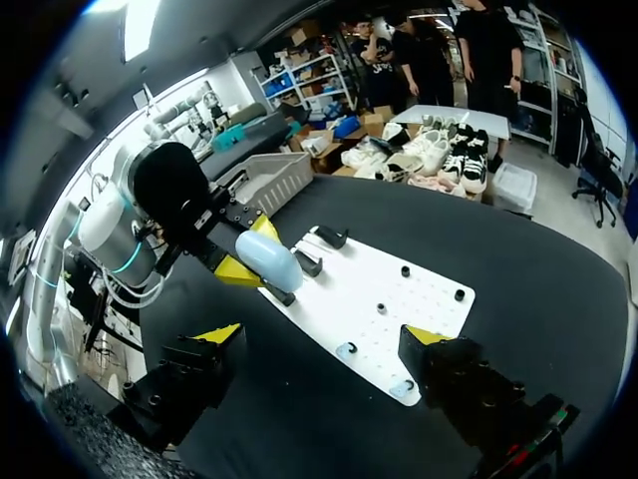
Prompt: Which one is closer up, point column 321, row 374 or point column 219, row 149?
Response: Going with point column 321, row 374.

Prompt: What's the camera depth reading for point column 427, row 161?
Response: Roughly 75 centimeters.

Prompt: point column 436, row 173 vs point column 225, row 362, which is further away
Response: Point column 436, row 173 is further.

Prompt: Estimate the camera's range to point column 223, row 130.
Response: Close to 181 centimeters.

